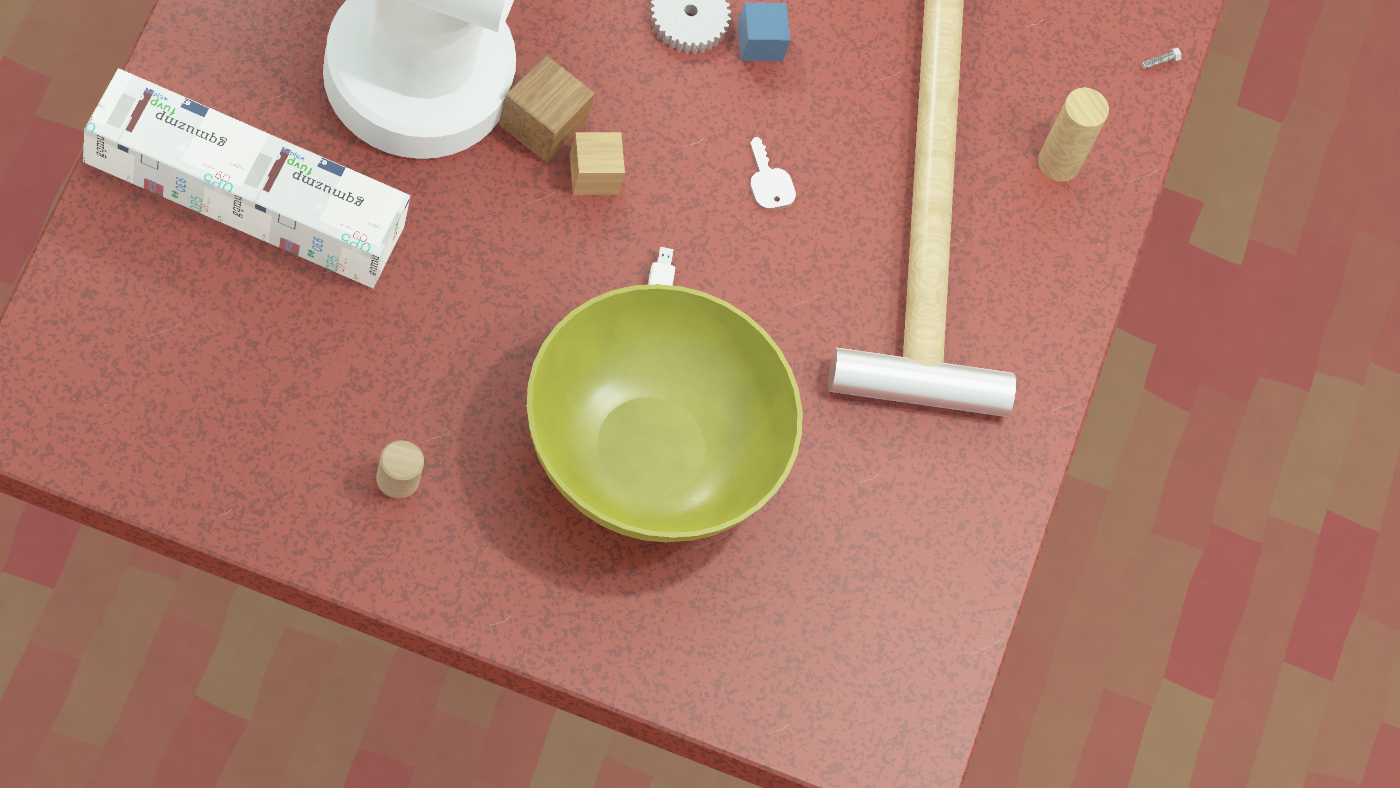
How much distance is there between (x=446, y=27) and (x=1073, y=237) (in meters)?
0.426

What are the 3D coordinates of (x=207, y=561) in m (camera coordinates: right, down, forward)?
(-0.285, 0.097, 2.287)

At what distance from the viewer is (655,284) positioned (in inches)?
91.85

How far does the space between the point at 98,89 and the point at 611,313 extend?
108.1 cm

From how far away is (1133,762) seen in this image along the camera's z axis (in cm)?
319.0

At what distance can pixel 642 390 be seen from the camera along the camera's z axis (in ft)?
7.745

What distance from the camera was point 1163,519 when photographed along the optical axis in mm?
3288

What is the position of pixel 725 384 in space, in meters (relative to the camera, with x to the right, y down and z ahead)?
(0.015, -0.006, 2.359)

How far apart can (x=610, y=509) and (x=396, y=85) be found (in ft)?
0.960

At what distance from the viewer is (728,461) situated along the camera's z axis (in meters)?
2.347

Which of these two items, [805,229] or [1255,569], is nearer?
[805,229]

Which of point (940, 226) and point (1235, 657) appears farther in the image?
point (1235, 657)

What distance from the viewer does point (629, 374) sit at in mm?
2360

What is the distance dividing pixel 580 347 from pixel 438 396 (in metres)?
0.089

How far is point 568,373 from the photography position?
233.8 cm

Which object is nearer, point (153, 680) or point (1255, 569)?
point (153, 680)

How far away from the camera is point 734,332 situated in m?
2.345
